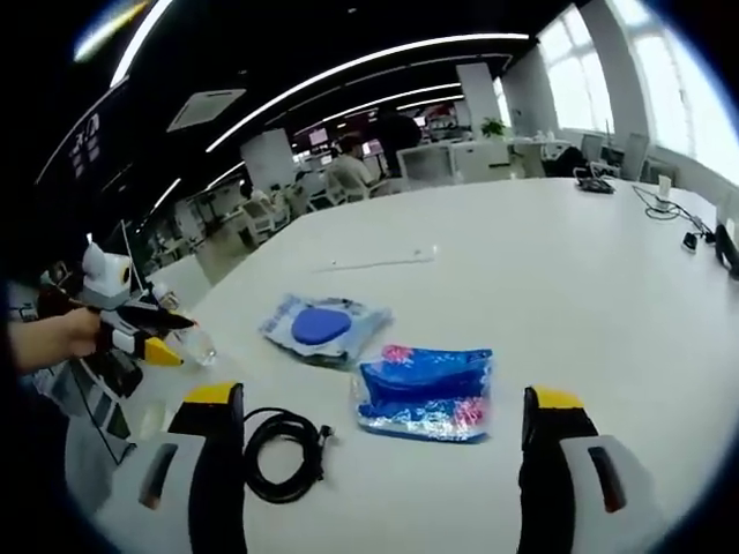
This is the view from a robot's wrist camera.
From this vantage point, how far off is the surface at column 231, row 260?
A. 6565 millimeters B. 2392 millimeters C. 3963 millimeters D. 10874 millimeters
C.

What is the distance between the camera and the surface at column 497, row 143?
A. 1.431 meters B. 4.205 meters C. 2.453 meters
C.

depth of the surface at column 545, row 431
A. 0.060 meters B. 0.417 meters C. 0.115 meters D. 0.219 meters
A.

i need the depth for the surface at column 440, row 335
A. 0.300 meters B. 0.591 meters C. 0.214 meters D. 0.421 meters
A.

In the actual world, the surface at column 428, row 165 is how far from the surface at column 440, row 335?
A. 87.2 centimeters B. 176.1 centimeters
B.

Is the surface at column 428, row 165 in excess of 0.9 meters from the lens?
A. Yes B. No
A.

